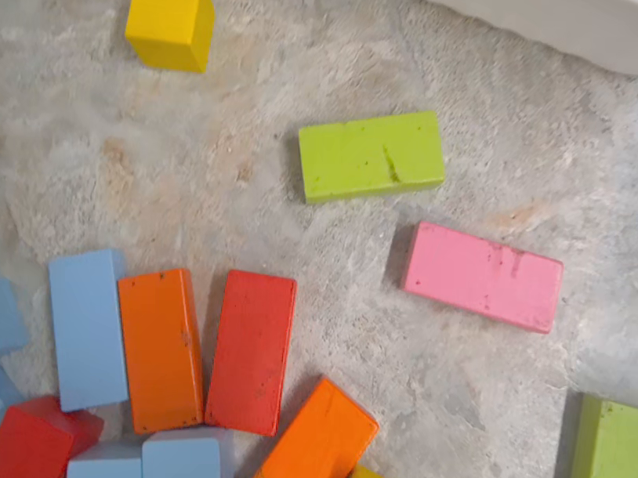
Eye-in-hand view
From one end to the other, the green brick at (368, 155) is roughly 5.9 centimeters.
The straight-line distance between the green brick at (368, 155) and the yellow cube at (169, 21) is 9.8 centimeters.
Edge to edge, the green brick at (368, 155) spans 3.0 centimeters.
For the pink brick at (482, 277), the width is 2.7 centimeters.
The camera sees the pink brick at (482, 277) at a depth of 21.0 centimeters.
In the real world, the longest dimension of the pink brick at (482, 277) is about 6.3 centimeters.
